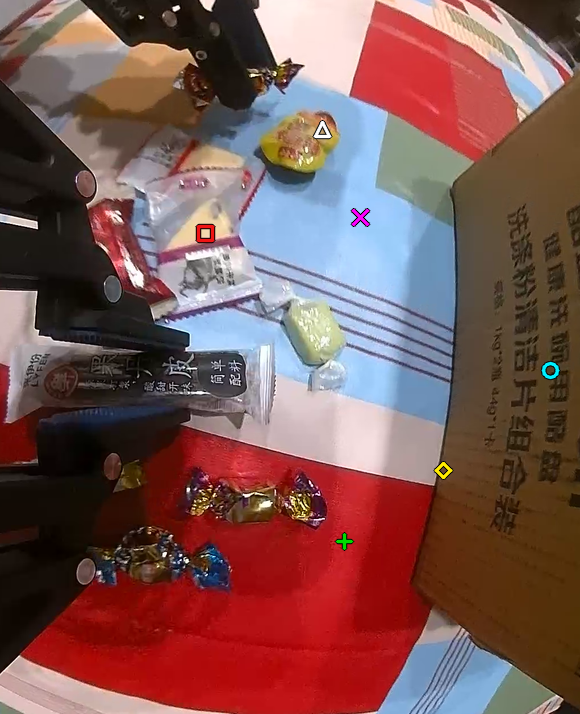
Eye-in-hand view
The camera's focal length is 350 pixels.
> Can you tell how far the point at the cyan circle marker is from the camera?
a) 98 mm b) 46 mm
a
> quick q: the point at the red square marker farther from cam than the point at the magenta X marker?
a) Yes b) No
b
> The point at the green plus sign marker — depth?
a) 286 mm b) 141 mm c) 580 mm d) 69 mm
b
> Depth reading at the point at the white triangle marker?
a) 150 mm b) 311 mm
a
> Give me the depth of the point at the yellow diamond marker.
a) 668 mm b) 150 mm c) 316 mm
b
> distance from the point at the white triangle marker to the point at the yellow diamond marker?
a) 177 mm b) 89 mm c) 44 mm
a
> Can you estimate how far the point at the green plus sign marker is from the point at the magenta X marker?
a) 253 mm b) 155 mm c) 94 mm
b
